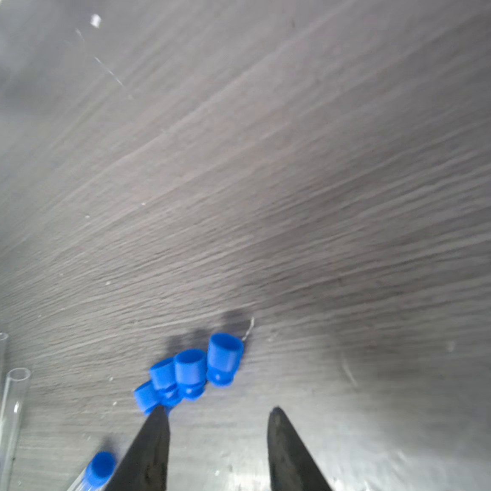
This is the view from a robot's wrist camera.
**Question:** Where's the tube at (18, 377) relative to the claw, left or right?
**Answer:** left

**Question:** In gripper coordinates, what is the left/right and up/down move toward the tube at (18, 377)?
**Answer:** left by 19.0 centimeters; down by 11.8 centimeters

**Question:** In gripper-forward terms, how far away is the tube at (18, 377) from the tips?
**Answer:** approx. 12.1 centimeters

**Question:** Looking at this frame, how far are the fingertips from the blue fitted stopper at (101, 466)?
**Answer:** approx. 13.9 centimeters

